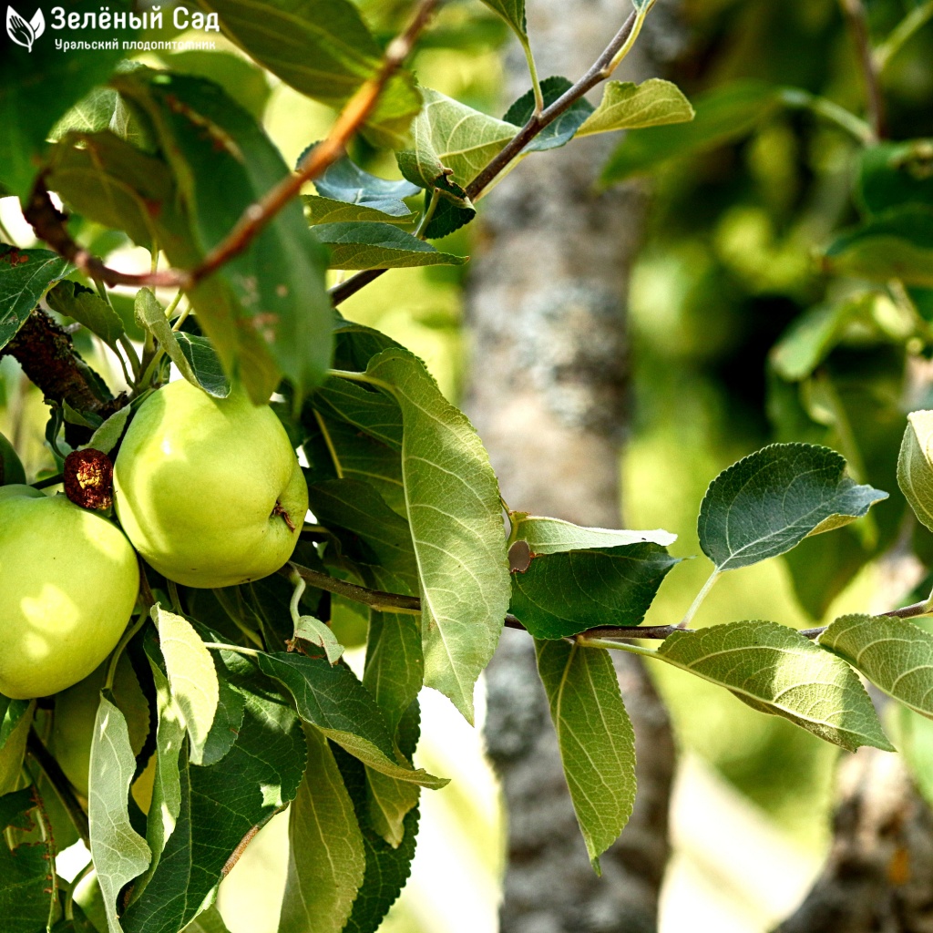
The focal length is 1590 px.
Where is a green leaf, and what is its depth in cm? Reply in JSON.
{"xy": [448, 528], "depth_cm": 49.7}
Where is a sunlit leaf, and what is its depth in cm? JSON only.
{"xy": [782, 678], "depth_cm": 50.2}
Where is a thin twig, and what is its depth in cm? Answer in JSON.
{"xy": [515, 144], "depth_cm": 53.8}
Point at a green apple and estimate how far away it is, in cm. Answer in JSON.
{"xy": [209, 487], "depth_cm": 48.0}
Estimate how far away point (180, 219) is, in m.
0.405
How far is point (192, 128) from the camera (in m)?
0.397
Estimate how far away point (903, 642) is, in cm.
50.4
